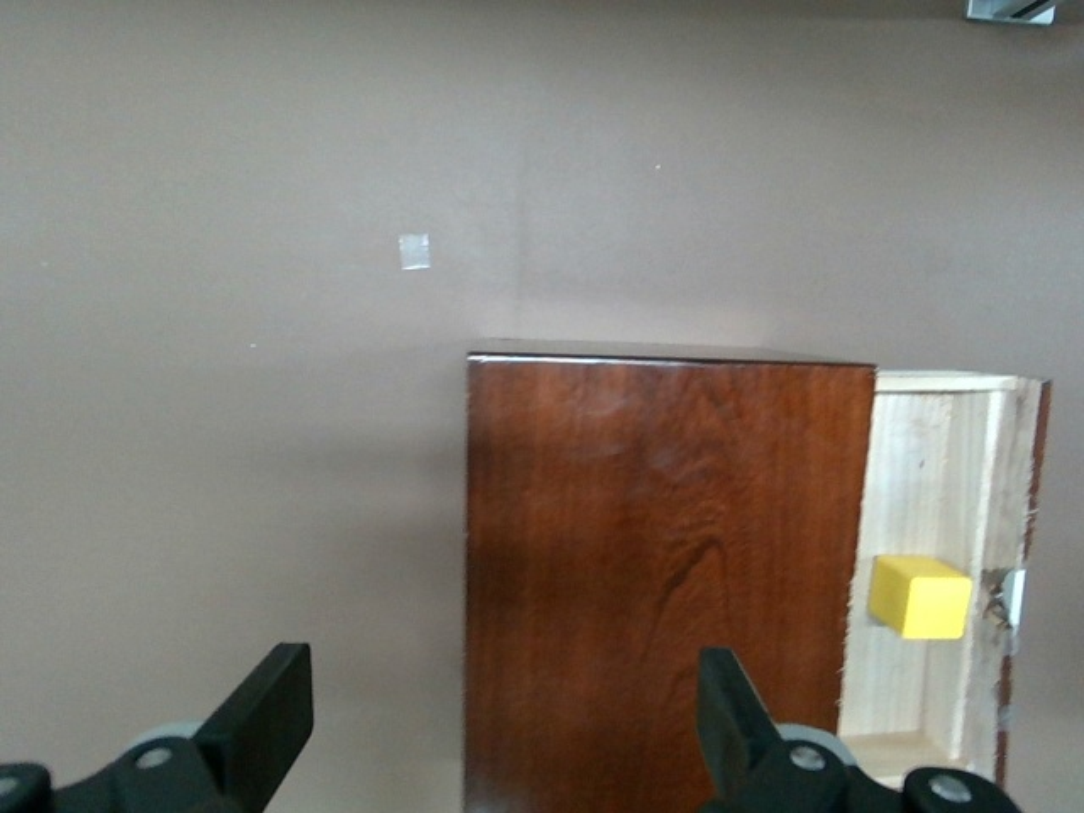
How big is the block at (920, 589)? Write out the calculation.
Real size ≈ 6.7 cm
Opposite edges: (914, 641), (924, 557)
Size in pixels = √((924 - 914)² + (641 - 557)²) = 85 px
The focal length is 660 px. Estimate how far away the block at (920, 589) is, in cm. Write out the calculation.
Depth = focal length × real size / size in pixels = 660 × 6.7 / 85 = 52.0 cm
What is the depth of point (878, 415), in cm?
51.5
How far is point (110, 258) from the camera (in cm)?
56.2
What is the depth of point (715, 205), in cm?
59.5
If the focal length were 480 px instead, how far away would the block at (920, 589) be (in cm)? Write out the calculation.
Depth = focal length × real size / size in pixels = 480 × 6.7 / 85 = 37.8 cm
